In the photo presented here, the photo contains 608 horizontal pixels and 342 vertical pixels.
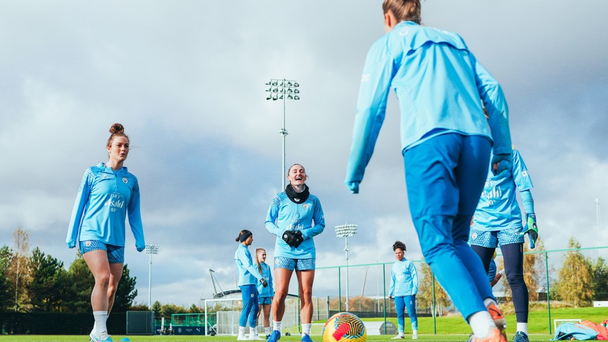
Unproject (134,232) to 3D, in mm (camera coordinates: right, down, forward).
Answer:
(-2221, 799, 8117)

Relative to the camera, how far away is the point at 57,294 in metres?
56.0

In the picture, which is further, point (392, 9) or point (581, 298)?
point (581, 298)

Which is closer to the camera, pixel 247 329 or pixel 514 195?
pixel 514 195

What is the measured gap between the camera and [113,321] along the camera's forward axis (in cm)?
4931

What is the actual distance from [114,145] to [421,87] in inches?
208

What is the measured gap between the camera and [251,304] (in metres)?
14.6

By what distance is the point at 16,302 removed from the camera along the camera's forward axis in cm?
5397

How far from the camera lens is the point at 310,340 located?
7938 millimetres

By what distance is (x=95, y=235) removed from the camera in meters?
7.32

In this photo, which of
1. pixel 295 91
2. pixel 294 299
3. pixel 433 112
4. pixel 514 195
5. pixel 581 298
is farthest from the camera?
pixel 295 91

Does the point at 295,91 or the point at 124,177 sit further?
the point at 295,91

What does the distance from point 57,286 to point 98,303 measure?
175 feet

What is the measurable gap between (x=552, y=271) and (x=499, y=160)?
1990 cm

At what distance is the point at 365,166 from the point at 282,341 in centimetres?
865

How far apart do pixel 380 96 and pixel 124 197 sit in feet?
17.1

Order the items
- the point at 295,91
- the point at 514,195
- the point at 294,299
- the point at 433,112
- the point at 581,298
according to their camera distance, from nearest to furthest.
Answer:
the point at 433,112 → the point at 514,195 → the point at 581,298 → the point at 294,299 → the point at 295,91

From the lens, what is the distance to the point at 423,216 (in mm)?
3244

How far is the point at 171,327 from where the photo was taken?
5388 cm

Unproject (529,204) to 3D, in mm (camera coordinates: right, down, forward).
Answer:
(2742, 402, 7555)

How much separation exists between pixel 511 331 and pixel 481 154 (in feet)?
64.9

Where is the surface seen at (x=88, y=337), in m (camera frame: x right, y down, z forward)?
(-7.68, 5.94, 22.08)

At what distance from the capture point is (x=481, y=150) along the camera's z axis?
329cm
